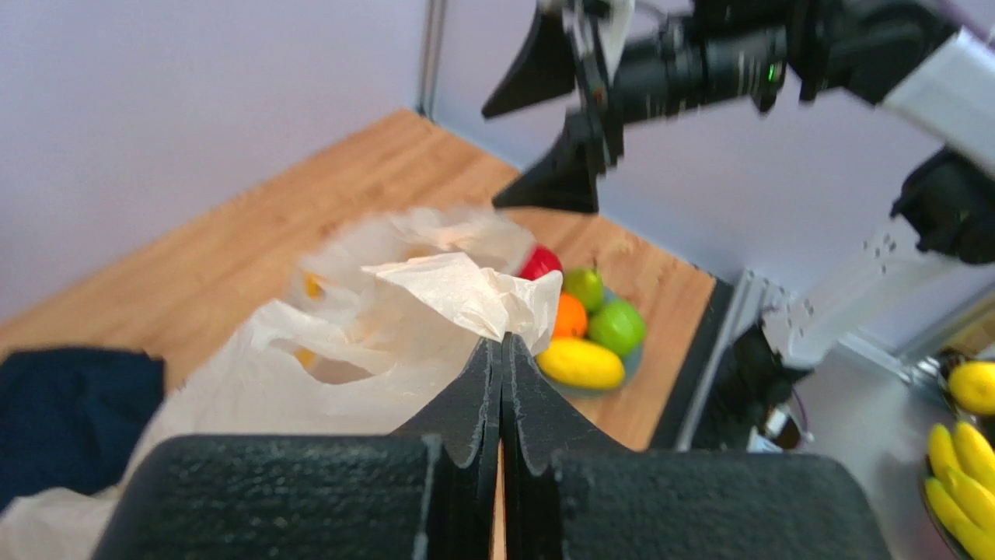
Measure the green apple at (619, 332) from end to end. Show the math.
Real span: about 6.8 cm
Opposite edges: (599, 309), (633, 348)
Apparent span = sqrt((633 - 599)^2 + (348 - 309)^2) = 52 px
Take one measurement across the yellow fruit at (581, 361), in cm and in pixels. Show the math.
Real span: about 5.9 cm
Opposite edges: (577, 387), (585, 340)
Apparent span = sqrt((585 - 577)^2 + (387 - 340)^2) = 48 px
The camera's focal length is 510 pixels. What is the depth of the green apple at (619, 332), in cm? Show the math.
Distance = focal length * real span / apparent span = 510 * 6.8 / 52 = 66.7 cm
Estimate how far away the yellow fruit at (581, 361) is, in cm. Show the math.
Distance = focal length * real span / apparent span = 510 * 5.9 / 48 = 62.7 cm
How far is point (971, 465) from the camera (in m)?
0.634
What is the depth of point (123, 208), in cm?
63.0
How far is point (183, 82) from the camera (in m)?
0.618
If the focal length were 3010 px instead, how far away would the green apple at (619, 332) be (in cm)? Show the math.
Distance = focal length * real span / apparent span = 3010 * 6.8 / 52 = 393.6 cm
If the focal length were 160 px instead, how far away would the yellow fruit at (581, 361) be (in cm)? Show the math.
Distance = focal length * real span / apparent span = 160 * 5.9 / 48 = 19.7 cm
